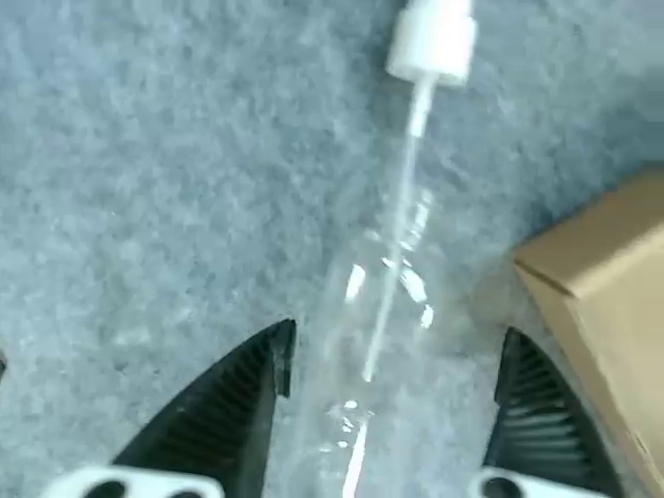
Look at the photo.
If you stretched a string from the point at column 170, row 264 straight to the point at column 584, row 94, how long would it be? 15 cm
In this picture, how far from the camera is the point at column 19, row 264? 16 cm
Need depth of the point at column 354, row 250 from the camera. 16 cm
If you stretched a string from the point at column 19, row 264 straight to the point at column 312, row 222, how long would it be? 10 cm
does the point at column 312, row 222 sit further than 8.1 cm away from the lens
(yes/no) Yes
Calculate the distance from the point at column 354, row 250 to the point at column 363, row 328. 3 cm
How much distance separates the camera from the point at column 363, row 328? 17 cm
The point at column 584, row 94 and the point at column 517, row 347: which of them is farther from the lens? The point at column 584, row 94
